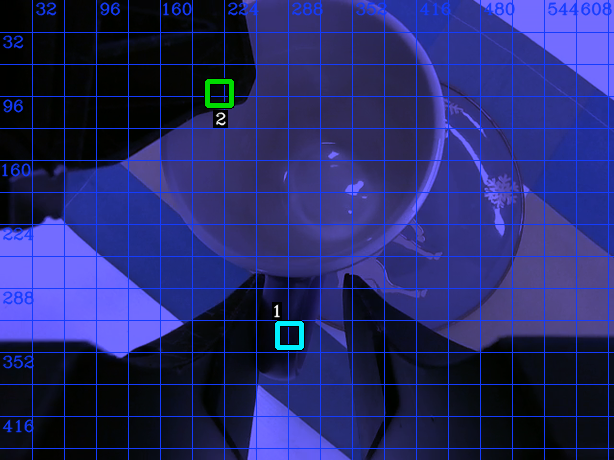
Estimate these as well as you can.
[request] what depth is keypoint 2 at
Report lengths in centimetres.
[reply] ~10.8 cm
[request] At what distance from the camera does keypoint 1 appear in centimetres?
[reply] ~12.0 cm
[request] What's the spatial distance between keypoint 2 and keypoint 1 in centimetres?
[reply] ~7.6 cm
